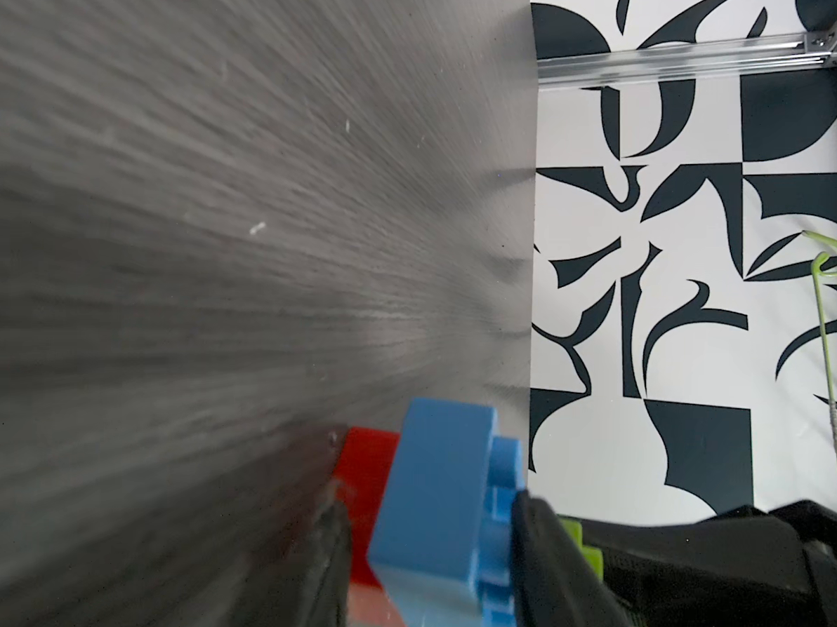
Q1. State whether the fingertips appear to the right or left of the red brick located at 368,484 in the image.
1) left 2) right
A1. 2

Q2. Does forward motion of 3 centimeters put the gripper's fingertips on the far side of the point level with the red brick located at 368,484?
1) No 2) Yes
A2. 2

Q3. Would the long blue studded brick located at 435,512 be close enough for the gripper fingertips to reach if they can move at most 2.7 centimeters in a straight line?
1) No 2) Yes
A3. 2

